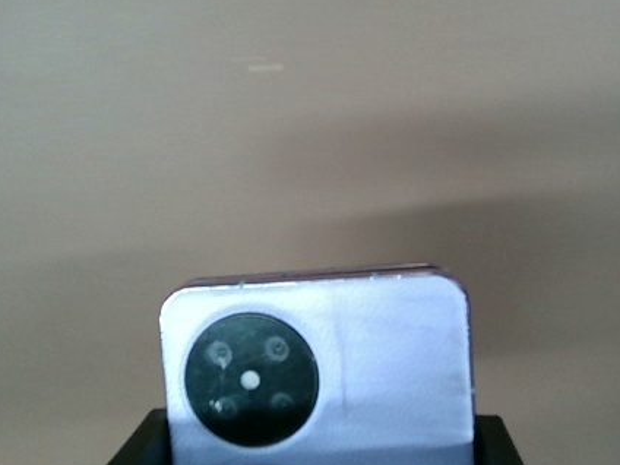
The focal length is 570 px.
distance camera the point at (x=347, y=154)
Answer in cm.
29.3
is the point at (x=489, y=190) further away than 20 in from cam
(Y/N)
N.
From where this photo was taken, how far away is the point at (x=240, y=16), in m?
0.275
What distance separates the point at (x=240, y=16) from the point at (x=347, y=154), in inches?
3.3
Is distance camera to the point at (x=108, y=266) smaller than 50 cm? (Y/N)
Y.
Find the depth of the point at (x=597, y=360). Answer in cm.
32.7
